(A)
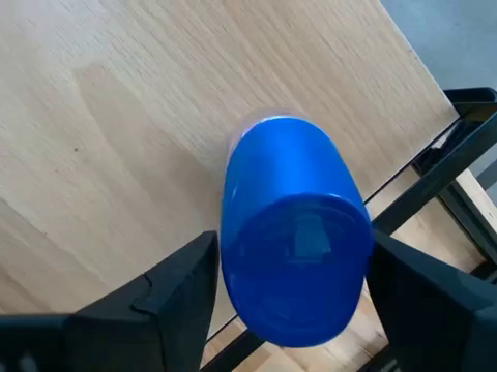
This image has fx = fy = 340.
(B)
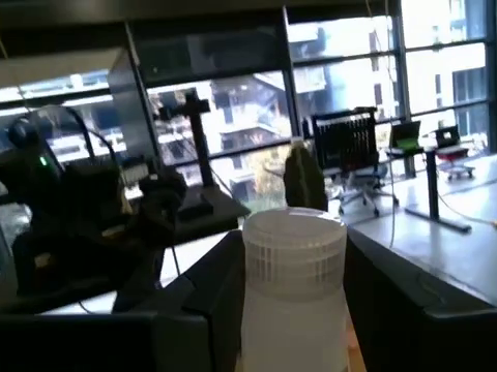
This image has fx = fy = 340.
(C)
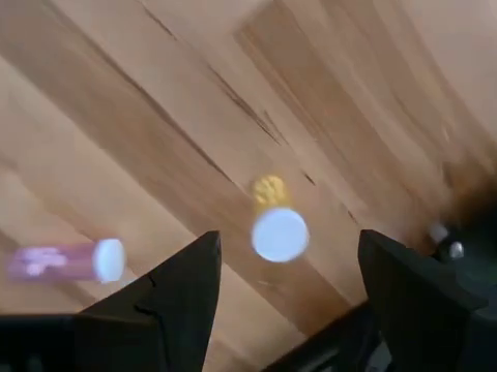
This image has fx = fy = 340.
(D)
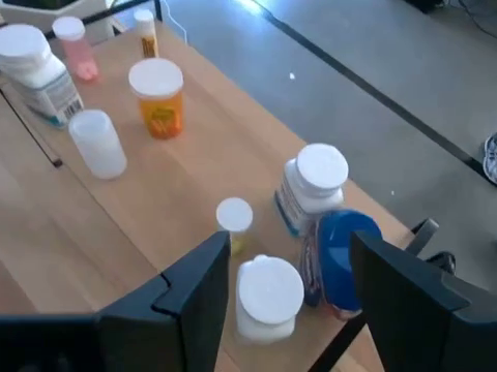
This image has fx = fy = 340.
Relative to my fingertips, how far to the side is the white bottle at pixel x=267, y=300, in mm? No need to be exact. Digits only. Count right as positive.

-8

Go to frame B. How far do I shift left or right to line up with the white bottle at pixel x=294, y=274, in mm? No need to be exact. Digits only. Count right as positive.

-2

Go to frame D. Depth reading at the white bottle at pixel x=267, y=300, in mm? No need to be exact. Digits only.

191

